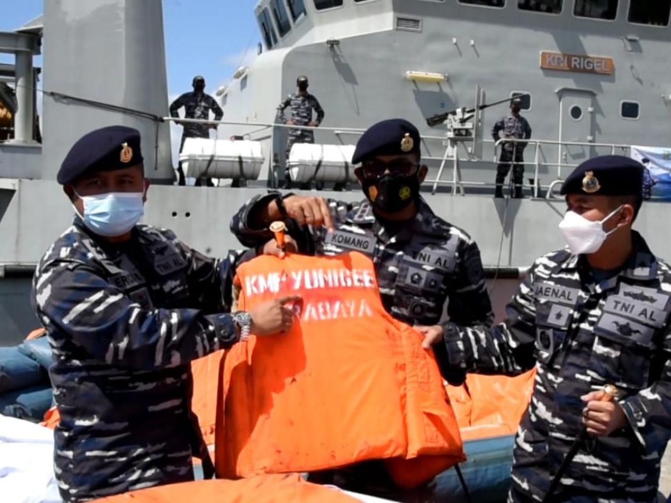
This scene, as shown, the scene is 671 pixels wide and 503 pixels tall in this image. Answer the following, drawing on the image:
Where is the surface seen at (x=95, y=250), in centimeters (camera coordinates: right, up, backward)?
(-57, 0, -168)

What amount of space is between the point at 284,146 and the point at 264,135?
70cm

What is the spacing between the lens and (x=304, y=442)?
162 centimetres

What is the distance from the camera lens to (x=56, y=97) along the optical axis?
17.7 ft

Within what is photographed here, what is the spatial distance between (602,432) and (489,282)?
464 centimetres

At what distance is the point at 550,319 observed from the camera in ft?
5.98

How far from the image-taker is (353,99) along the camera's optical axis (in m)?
7.36

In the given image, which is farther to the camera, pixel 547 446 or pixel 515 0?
pixel 515 0

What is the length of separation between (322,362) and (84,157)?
739mm

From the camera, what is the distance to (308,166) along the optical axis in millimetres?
5842

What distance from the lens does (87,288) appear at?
1.56 meters

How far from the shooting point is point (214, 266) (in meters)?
2.01

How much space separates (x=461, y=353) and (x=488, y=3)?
6.69 m

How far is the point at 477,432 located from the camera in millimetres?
3791

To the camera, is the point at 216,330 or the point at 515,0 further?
the point at 515,0

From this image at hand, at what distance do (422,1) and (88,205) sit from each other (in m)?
6.52

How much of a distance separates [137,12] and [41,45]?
4.72 feet

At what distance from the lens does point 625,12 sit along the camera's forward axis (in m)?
8.15

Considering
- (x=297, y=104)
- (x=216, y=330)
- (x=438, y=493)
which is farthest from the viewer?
(x=297, y=104)

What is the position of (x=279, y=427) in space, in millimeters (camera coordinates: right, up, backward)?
(-128, -404, -1616)

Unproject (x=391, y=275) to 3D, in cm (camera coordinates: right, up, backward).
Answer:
(16, -7, -201)

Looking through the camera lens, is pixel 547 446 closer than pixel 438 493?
Yes

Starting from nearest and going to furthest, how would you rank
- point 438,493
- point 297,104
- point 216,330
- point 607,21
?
point 216,330, point 438,493, point 297,104, point 607,21
